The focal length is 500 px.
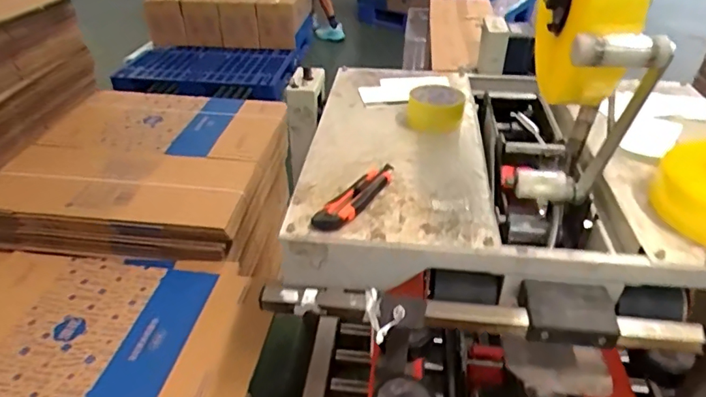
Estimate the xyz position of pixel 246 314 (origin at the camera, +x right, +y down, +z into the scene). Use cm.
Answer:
(-18.9, 20.6, 88.4)

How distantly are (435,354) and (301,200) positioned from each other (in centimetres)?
57.1

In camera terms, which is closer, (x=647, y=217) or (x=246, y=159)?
(x=647, y=217)

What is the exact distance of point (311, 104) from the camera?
901 millimetres

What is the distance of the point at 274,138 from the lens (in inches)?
53.79

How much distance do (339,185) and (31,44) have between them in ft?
2.510

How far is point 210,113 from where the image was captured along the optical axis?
4.283 ft

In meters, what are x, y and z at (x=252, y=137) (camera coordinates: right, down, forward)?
(-0.269, -0.164, 1.334)

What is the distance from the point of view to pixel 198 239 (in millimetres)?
963

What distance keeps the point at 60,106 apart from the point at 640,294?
1289 mm

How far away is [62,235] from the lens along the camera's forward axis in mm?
911

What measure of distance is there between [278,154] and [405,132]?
0.663 metres

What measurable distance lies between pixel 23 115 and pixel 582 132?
3.240 feet

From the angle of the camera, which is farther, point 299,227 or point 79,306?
point 79,306

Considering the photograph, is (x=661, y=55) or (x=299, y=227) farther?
(x=299, y=227)

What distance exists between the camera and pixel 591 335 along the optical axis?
0.547 metres

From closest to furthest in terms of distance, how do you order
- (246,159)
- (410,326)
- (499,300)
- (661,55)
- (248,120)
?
1. (661,55)
2. (410,326)
3. (499,300)
4. (246,159)
5. (248,120)

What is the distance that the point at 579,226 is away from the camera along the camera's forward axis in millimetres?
691

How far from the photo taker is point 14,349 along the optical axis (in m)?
0.765

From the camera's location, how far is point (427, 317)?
0.567m

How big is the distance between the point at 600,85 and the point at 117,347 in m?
0.796

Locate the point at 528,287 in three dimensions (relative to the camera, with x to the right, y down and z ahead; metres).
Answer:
(0.211, 0.107, 0.597)

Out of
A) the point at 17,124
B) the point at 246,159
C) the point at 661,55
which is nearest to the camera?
the point at 661,55
